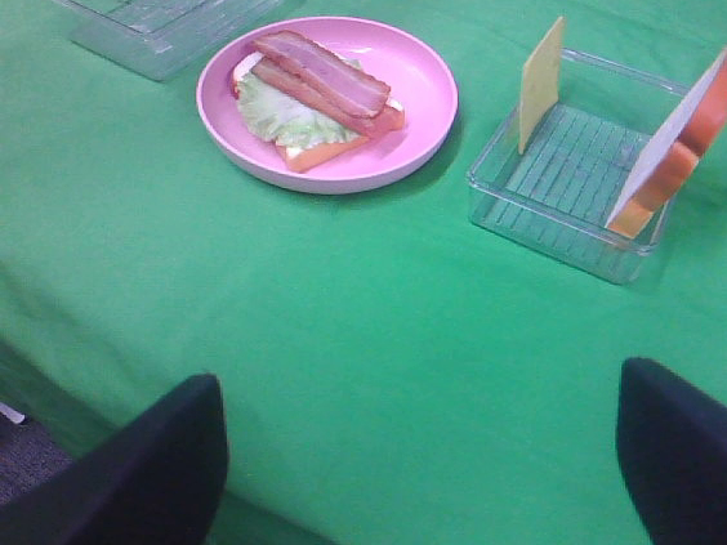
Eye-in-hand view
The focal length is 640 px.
> Which direction along each gripper axis, and how far, to get the fingertips on the thin yellow cheese slice at pixel (539, 74)? A rough figure will do.
My fingers reach the thin yellow cheese slice at pixel (539, 74) once I move 0.11m to the right, 0.01m up and 0.42m forward.
> What's the remaining forward stroke to the white bread slice at pixel (299, 160)? A rough figure will do.
Along the tool axis, the white bread slice at pixel (299, 160) sits beyond the tool tip by 0.37m.
> Is the tool tip left of the white bread slice at pixel (299, 160)?
No.
